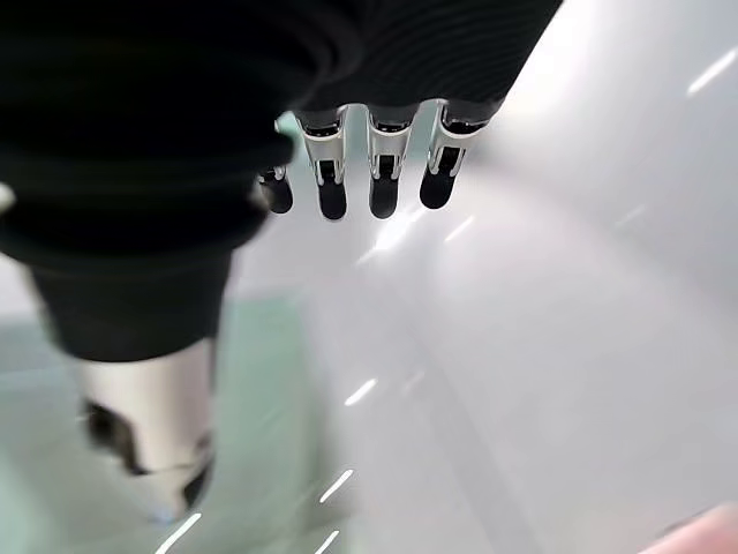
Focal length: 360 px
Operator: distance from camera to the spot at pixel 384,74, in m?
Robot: Around 0.091 meters.
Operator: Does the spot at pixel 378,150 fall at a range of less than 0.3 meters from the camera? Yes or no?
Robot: Yes
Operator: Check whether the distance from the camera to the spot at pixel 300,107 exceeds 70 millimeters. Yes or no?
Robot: Yes
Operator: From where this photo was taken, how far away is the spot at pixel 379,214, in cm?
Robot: It's roughly 19.5 centimeters from the lens.
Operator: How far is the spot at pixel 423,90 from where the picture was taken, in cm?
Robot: Close to 9.5 centimeters.
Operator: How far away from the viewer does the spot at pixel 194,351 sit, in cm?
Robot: It's about 11.5 centimeters away.
